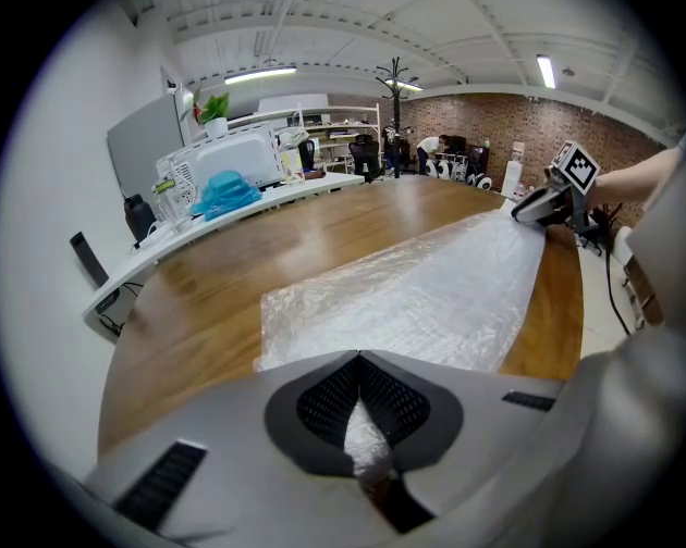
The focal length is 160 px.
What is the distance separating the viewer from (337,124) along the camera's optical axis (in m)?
2.632

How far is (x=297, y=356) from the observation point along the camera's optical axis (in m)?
0.130

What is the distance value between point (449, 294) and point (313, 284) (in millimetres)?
141

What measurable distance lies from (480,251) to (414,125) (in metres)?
5.596

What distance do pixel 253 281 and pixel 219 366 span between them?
109 mm

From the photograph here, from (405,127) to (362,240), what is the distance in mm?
5760

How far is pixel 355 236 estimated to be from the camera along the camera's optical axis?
24.7 cm

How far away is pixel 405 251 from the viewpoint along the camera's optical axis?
0.201 meters

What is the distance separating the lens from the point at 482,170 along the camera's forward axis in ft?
8.554

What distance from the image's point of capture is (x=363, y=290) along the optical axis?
0.161 metres

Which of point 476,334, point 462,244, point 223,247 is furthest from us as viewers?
point 223,247

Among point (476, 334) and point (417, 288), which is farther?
point (417, 288)

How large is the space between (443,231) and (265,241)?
30.4 centimetres

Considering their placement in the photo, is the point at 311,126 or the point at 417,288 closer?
the point at 417,288

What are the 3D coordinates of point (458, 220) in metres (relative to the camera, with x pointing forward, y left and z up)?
(0.255, -0.215, 0.100)

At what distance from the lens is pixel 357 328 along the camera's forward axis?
0.130 meters

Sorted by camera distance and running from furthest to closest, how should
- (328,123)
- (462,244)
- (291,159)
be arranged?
(328,123) > (291,159) > (462,244)

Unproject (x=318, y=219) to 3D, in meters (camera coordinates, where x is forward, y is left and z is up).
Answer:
(0.319, 0.050, 0.111)

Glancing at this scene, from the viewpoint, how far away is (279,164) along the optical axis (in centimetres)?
54.2

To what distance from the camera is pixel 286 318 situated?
0.147 metres

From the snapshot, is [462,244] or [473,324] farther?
[462,244]

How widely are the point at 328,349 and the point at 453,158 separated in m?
4.363

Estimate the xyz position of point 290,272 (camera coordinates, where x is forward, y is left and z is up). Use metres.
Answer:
(0.200, 0.066, 0.002)
